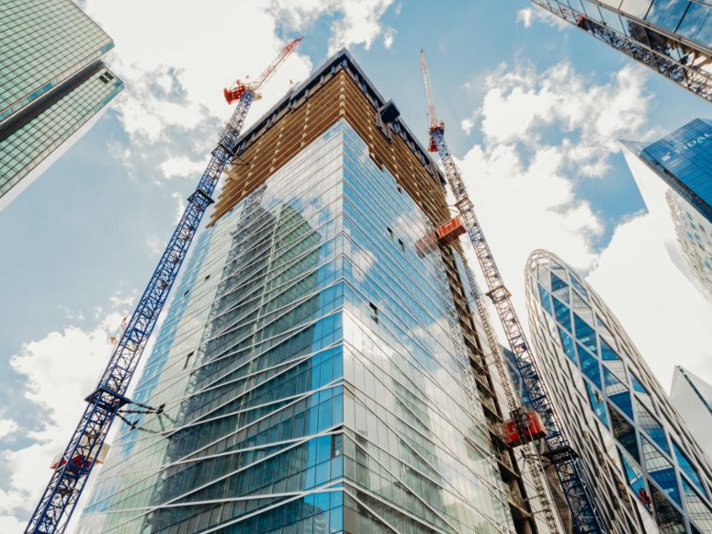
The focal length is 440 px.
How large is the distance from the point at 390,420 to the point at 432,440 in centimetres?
524

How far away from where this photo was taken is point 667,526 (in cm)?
4607

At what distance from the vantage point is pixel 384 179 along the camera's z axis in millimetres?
54296

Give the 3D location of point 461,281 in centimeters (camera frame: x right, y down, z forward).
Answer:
(1511, 207, 6359)

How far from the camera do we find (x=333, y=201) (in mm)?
40773

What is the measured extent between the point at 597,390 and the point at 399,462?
44.6m

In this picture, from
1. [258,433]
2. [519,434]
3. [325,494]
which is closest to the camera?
[325,494]

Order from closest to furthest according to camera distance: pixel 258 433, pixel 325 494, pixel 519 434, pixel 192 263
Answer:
pixel 325 494
pixel 258 433
pixel 519 434
pixel 192 263

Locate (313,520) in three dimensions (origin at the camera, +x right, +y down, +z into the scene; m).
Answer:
(-2.05, 12.15, 21.00)

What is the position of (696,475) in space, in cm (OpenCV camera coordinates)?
(3683, 2254, 4819)

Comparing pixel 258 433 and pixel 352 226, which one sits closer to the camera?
pixel 258 433

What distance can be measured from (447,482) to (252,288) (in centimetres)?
2361

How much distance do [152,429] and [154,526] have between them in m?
10.5

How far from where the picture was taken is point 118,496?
110ft

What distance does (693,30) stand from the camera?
1609cm

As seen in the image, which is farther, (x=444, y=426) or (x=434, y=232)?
(x=434, y=232)

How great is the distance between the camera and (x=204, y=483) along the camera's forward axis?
2750 cm

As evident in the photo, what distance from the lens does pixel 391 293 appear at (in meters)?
39.1

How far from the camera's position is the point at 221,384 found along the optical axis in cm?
3395

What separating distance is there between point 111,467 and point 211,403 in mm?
12906

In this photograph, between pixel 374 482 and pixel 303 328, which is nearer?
pixel 374 482

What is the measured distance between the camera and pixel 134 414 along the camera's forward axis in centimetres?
4161

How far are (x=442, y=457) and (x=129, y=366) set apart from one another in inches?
1089
